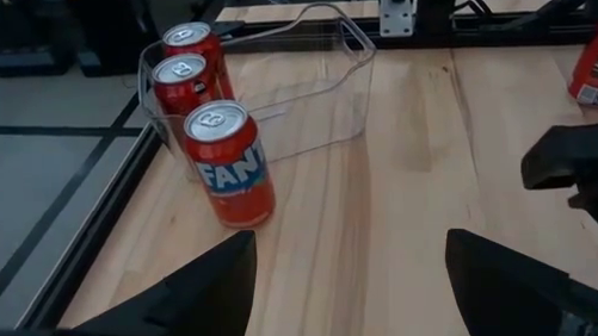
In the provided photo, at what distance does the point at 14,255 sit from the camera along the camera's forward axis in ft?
5.09

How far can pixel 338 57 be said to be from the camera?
24.20 inches

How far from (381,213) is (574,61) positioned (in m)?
0.39

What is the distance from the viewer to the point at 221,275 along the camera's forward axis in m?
0.08

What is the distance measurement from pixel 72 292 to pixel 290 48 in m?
0.47

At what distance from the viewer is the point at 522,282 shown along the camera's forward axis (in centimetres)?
7.0

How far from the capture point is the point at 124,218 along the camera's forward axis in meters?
0.43

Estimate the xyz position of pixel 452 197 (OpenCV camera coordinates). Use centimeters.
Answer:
(16.0, 3.1, 39.5)

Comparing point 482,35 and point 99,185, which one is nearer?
point 482,35

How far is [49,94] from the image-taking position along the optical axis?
8.021 ft

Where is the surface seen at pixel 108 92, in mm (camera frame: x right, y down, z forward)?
(-1147, -454, 2371)

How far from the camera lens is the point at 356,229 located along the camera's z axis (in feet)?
1.26

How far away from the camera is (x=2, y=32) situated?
98.70 inches

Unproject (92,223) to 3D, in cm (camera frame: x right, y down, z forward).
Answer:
(-22.0, 6.0, 41.7)

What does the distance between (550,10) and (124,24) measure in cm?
235.7

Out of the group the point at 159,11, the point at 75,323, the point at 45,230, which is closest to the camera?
the point at 75,323

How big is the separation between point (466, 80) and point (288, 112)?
10.27 inches

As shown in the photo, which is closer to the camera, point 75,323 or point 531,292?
point 531,292

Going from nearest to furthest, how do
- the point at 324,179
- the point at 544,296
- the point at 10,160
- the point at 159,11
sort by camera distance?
1. the point at 544,296
2. the point at 324,179
3. the point at 10,160
4. the point at 159,11

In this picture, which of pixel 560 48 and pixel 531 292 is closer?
pixel 531 292

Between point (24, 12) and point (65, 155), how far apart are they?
107.6 centimetres

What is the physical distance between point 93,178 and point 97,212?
1.58 meters

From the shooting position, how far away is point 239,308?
0.09 m
